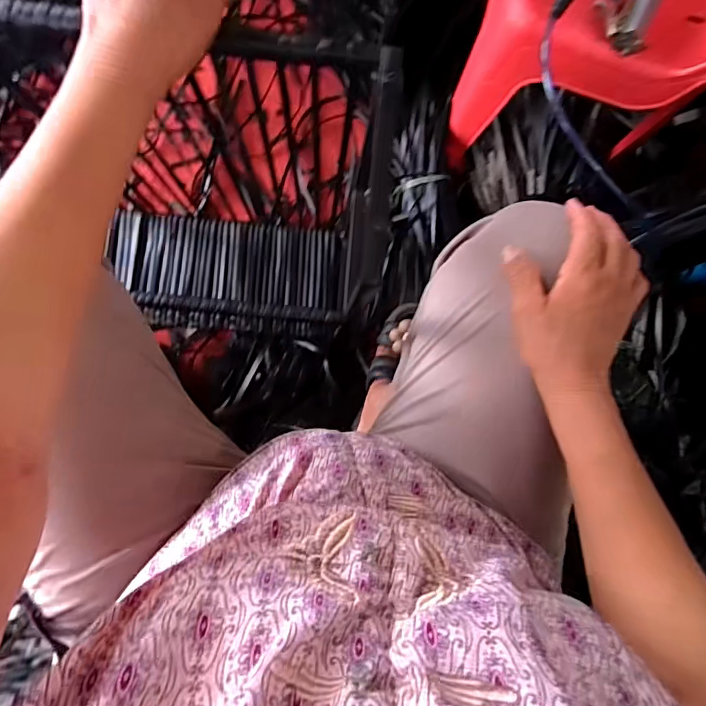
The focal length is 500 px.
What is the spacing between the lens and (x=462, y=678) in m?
0.22

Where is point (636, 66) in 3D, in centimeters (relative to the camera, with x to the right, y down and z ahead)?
(33.9, -34.5, 56.3)

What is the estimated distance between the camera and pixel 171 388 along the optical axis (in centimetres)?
45.8

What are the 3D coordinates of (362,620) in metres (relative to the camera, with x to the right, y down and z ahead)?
(0.005, 0.123, 0.244)

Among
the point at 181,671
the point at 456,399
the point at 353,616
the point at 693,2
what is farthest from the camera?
the point at 693,2

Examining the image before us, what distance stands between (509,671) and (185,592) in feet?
0.48

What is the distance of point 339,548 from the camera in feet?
0.94

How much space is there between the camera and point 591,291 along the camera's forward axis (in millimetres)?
363

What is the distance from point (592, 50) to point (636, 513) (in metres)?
0.53

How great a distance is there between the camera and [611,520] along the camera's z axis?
1.164 feet

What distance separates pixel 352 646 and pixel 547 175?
2.727 feet

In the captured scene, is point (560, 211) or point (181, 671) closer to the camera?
point (181, 671)

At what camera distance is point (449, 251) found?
0.48m

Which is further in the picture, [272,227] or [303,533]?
[272,227]

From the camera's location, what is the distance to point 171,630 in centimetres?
22.5

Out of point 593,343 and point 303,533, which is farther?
point 593,343

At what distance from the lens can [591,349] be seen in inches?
14.38

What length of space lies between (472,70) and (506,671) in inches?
29.51

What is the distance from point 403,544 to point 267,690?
0.12 meters

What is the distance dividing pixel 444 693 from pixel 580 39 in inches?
26.21

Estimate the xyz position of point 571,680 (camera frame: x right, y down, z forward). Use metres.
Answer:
(0.097, 0.143, 0.234)

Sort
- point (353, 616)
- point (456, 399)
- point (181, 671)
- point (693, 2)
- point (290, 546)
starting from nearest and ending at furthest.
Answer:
point (181, 671), point (353, 616), point (290, 546), point (456, 399), point (693, 2)

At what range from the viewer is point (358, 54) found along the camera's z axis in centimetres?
35.4
